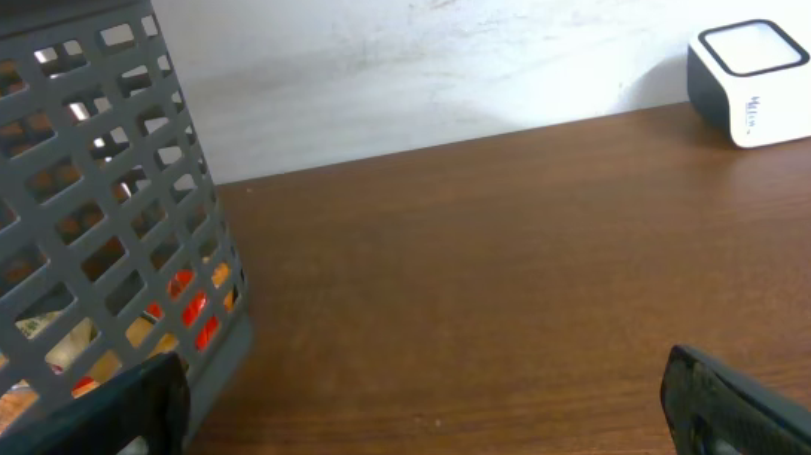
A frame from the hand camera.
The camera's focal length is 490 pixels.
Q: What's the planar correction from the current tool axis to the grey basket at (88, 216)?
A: In the tool frame, pointing the fingers straight at the grey basket at (88, 216) calls for a shift of 18.2 cm to the left and 4.6 cm down.
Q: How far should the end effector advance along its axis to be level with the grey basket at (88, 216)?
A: Looks like 15.6 cm.
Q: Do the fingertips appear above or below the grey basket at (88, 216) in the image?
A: In the image, the fingertips are below the grey basket at (88, 216).
